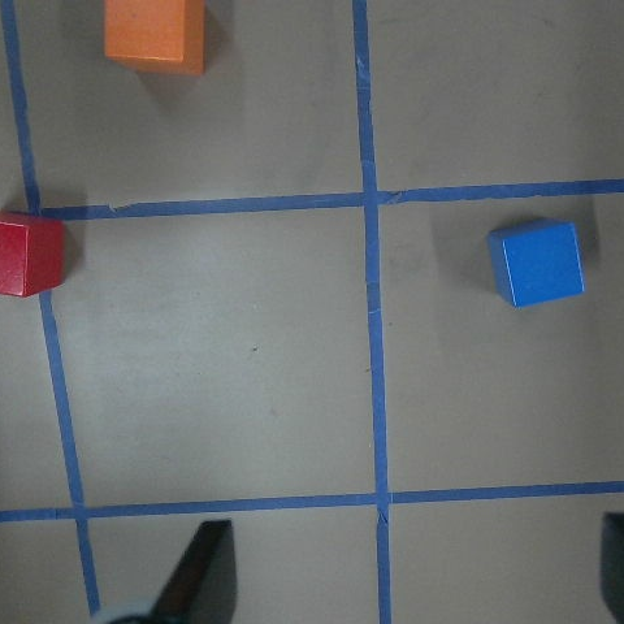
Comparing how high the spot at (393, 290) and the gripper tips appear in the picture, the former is higher.
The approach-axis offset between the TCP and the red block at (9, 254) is 10 inches.
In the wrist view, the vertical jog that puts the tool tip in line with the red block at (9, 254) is 3 inches up.
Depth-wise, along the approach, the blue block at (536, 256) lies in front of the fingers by 10 inches.
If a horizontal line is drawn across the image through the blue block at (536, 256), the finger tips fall below it.
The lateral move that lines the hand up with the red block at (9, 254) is 10 inches left.
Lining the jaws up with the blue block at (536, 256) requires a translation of 4 inches right and 3 inches up.
